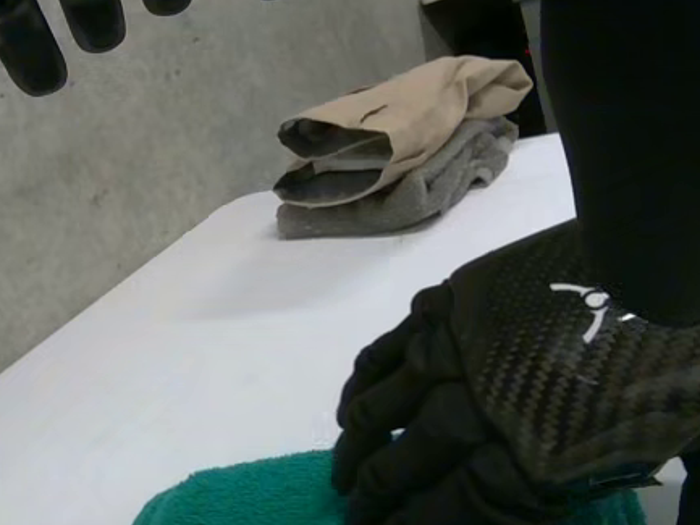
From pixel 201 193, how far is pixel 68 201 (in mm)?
231

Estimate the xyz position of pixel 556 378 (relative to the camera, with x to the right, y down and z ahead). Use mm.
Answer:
(57, 32, 184)

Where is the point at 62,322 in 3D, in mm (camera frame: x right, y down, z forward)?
(-336, 70, 714)

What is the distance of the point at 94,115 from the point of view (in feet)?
2.535

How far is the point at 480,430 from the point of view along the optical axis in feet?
0.614

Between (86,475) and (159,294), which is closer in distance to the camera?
(86,475)

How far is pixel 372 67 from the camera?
1433 millimetres

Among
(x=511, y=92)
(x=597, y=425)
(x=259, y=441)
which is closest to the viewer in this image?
(x=597, y=425)

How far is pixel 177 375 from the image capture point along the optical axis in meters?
0.503

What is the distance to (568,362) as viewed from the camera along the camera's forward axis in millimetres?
186

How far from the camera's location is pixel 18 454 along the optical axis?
472 mm

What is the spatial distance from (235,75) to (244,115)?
0.220 ft

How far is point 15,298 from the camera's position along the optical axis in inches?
26.23

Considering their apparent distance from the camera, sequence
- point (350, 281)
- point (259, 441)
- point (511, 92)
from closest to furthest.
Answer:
1. point (259, 441)
2. point (350, 281)
3. point (511, 92)

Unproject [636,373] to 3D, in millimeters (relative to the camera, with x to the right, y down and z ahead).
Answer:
(75, 29, 177)

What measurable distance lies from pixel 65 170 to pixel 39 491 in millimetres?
433

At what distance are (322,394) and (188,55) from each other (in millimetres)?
684

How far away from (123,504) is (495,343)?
27.9 cm

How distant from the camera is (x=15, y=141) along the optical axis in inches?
26.62

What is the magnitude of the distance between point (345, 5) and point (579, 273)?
1.270 meters

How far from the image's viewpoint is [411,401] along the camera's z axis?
219 mm

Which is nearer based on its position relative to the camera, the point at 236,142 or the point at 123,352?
the point at 123,352

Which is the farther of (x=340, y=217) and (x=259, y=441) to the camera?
(x=340, y=217)
